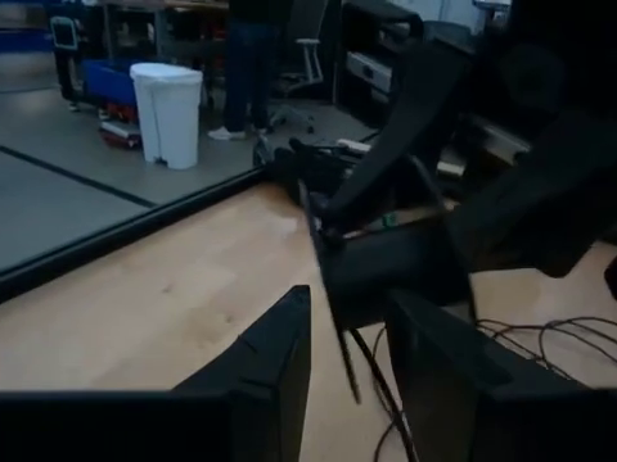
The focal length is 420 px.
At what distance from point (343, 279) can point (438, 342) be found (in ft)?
0.18

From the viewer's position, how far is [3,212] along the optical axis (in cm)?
201.0

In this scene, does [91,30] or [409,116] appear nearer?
[409,116]

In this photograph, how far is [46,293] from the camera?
13.98 inches

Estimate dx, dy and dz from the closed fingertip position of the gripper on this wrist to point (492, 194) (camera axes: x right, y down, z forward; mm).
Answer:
(46, -31, 19)

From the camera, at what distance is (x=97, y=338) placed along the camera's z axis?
1.030ft

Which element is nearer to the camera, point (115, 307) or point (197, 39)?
point (115, 307)

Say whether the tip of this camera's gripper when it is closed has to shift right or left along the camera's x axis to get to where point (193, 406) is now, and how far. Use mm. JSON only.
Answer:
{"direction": "left", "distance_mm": 21}

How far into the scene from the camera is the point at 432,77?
15.4 centimetres

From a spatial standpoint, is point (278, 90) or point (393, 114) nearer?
point (393, 114)

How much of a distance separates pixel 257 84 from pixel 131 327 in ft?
10.26

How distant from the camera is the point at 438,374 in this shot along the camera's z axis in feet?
0.24

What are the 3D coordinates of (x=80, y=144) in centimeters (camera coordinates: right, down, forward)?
(-160.4, -61.0, 293.3)

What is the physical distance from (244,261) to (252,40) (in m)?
2.90

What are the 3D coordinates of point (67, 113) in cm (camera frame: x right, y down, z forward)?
(-206.4, -100.7, 357.1)

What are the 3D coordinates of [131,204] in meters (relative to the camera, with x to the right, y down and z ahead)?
(-0.930, -0.138, 2.199)

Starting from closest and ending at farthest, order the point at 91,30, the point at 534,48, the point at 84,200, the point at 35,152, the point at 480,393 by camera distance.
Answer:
the point at 480,393, the point at 534,48, the point at 84,200, the point at 35,152, the point at 91,30

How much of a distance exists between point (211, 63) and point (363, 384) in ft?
11.57

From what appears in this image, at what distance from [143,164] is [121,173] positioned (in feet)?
0.64

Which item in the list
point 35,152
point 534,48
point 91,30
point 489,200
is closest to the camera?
point 489,200

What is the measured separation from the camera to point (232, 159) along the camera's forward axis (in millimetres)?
2956

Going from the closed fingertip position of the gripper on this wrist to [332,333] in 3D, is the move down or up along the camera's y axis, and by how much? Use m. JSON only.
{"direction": "down", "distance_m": 0.064}

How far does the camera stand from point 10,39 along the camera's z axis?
12.574ft

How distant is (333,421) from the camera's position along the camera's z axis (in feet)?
0.87

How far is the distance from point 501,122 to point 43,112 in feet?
13.84

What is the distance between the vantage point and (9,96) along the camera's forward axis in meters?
3.88

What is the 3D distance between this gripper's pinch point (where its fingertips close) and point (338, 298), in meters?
0.02
